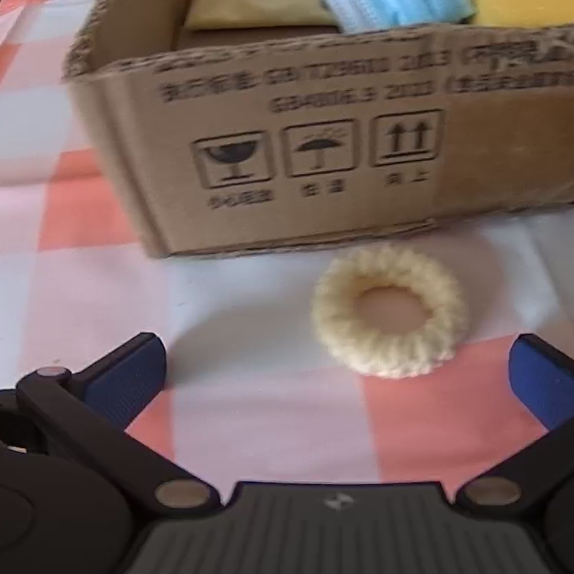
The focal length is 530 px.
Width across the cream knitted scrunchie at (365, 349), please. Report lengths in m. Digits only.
0.046
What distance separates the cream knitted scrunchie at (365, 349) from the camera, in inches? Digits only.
5.7
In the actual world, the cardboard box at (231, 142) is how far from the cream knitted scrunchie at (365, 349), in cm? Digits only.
6.8
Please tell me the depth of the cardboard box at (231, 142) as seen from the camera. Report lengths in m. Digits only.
0.135
